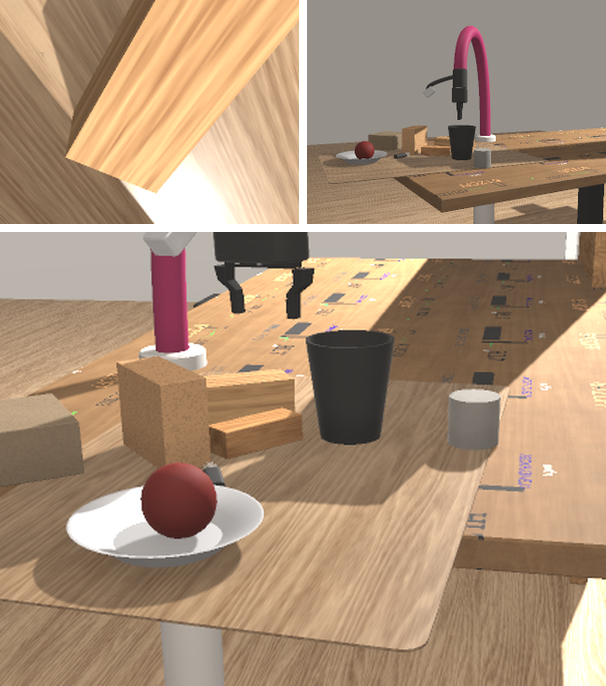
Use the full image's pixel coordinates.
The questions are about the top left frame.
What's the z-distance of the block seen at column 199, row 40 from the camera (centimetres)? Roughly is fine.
It's about 16 centimeters away.

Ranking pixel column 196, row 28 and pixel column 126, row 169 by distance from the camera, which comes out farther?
Probably pixel column 126, row 169.

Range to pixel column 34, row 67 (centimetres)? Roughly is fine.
Estimated at 21 centimeters.

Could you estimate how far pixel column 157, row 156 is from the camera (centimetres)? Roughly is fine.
Estimated at 19 centimeters.

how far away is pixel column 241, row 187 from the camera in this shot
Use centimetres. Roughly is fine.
I'd say 26 centimeters.

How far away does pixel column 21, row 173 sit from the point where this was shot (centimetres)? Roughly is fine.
Roughly 25 centimeters.

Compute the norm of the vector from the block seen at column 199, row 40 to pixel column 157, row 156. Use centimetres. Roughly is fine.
They're about 6 centimeters apart.

